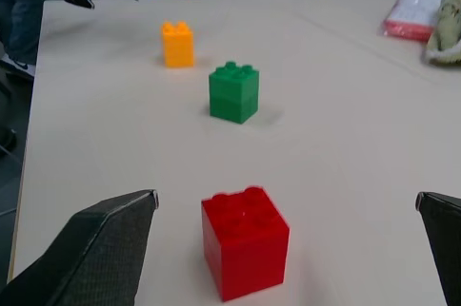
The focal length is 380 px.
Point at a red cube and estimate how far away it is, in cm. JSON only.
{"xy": [244, 241], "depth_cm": 15.1}
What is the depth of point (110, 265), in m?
0.073
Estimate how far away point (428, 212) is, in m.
0.094
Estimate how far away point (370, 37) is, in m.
0.541
